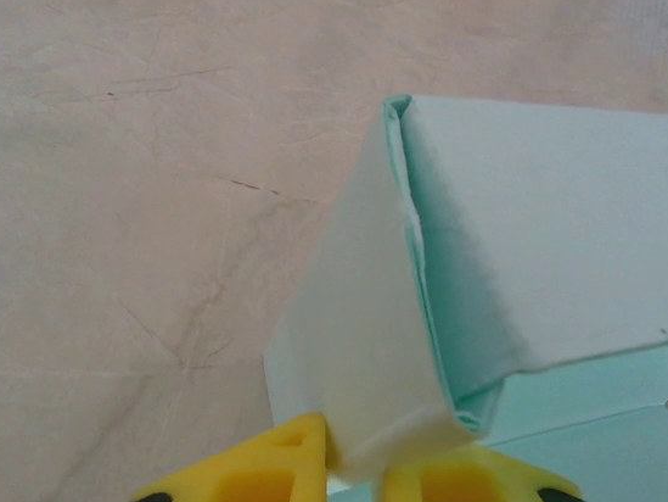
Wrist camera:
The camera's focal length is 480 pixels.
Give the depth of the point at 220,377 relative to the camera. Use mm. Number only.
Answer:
137
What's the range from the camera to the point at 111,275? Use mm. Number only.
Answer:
143
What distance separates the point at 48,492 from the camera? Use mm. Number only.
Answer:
112
